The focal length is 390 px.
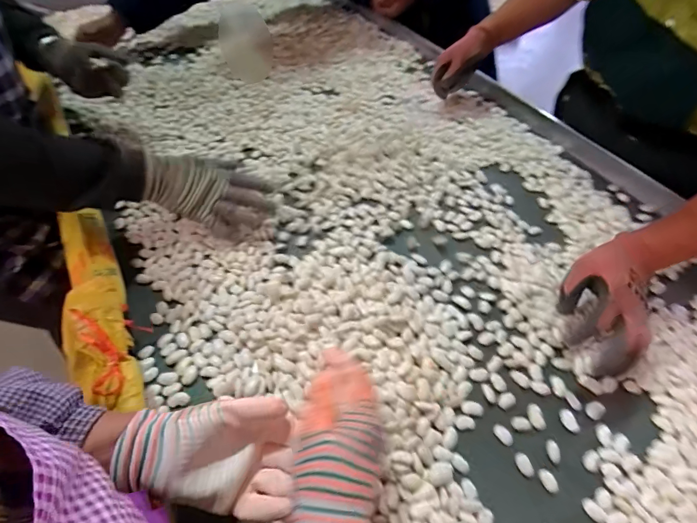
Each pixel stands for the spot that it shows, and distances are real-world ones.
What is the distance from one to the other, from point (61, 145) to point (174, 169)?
13.0 centimetres

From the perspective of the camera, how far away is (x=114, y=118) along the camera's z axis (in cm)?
78.6

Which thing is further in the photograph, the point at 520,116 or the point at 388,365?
the point at 520,116

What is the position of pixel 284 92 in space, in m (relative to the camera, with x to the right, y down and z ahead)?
(-0.136, -0.359, 0.838)

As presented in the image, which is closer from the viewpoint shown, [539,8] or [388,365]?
[388,365]

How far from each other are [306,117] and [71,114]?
0.47 meters

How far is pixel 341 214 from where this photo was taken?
24.82 inches

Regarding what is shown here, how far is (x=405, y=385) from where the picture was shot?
1.428ft

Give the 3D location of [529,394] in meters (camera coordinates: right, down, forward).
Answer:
(0.208, 0.153, 0.454)

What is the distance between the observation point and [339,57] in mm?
924

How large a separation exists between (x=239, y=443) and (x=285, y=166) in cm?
48.5

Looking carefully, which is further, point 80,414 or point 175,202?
point 175,202

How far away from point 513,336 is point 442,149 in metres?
0.38

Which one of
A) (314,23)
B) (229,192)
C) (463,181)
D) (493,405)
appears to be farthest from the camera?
(314,23)

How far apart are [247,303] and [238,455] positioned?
0.21 metres

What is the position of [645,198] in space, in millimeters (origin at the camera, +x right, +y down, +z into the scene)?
(497, -105, 660)

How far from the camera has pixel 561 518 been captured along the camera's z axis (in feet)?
1.26

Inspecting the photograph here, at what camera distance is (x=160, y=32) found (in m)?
1.01

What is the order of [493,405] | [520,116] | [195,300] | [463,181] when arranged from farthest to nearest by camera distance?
[520,116], [463,181], [195,300], [493,405]

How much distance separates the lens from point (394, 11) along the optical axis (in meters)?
0.95

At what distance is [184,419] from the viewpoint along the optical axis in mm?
331

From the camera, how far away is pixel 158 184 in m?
0.54

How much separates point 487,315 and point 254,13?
1.06m
